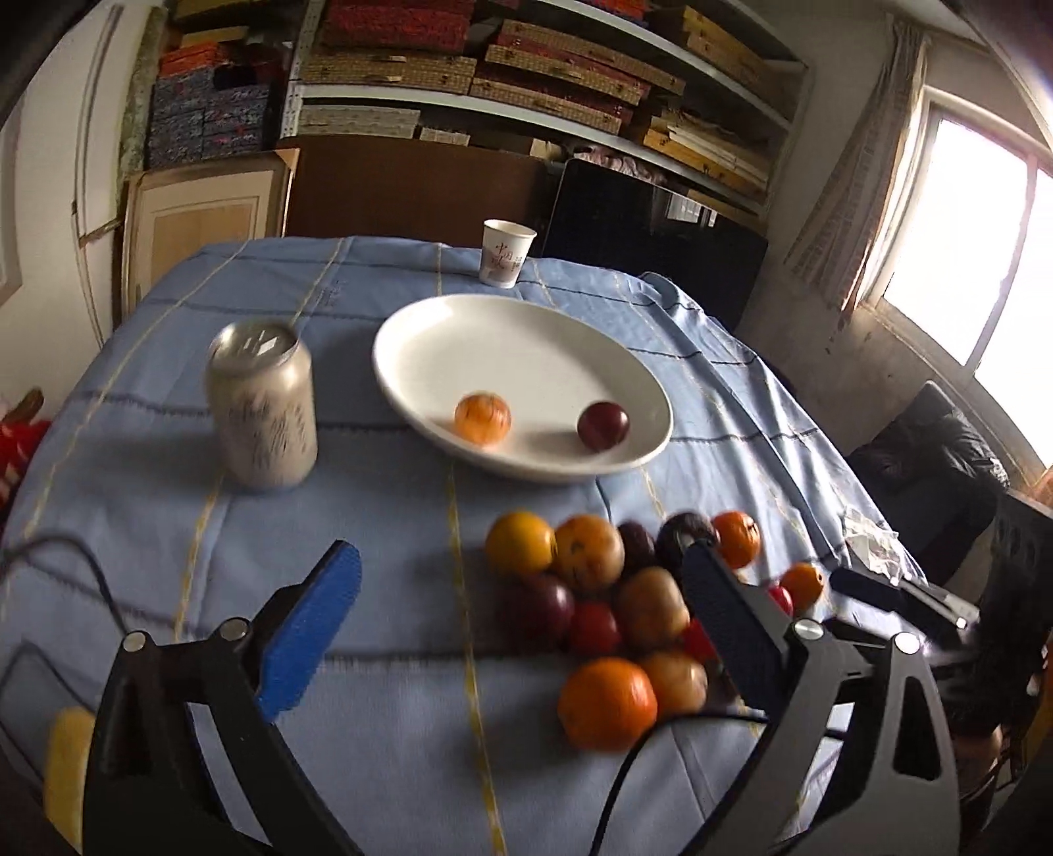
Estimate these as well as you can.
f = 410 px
The move from the orange striped fruit near x=482, y=417 to the dark red fruit near x=603, y=425 in camera left/right, up/down and forward/back is 8.5 cm to the right, 0.4 cm down and 2.9 cm forward.
Pushing the white plate near x=461, y=328 to the orange striped fruit near x=482, y=417 moves it, in depth from the camera, closer
